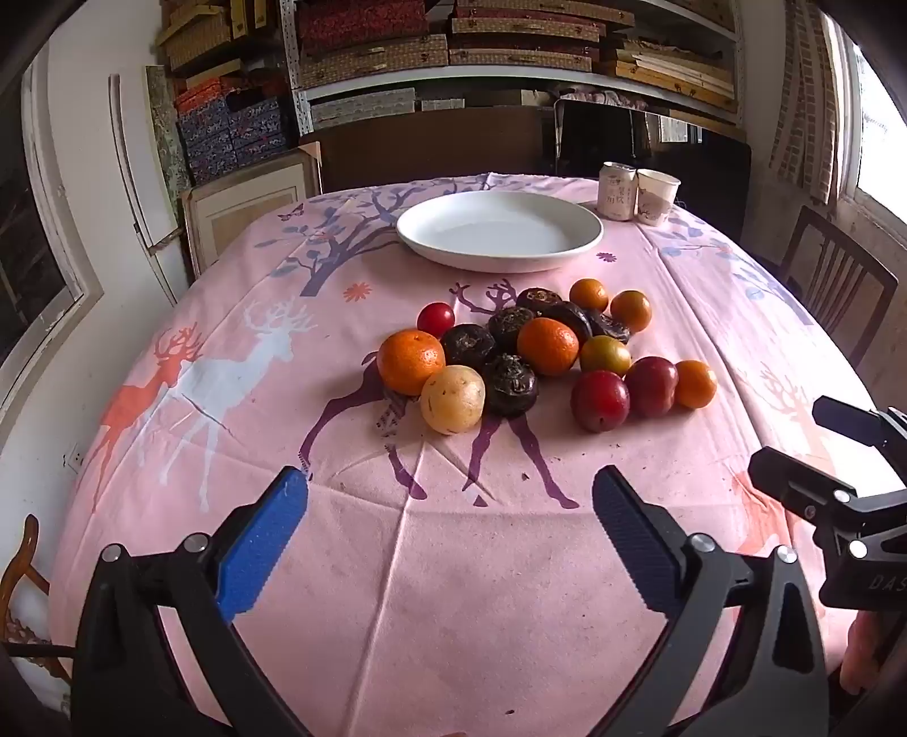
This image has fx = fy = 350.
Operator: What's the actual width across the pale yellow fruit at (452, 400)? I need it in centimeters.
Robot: 3.8 cm.
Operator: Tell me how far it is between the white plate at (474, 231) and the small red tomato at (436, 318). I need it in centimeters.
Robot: 22.2 cm.
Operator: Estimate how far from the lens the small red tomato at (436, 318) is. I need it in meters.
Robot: 0.274 m.
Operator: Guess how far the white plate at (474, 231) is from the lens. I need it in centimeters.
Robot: 43.7 cm.
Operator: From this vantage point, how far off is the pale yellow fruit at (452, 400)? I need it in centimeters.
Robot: 20.0 cm.
